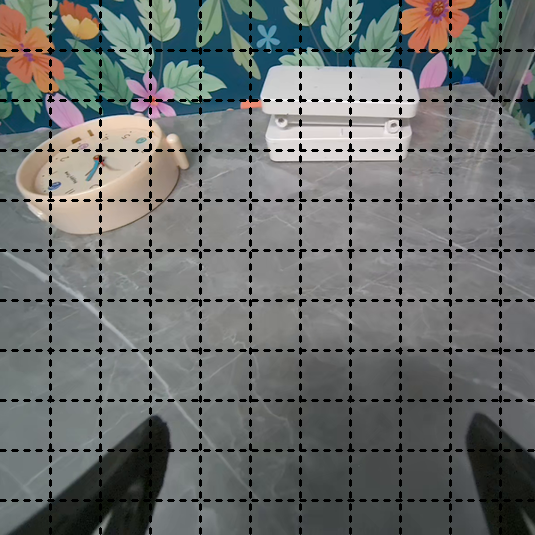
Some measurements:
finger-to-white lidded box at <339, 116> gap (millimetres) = 238
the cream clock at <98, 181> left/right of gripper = left
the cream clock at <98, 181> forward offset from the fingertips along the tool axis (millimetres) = 194
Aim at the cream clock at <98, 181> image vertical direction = up
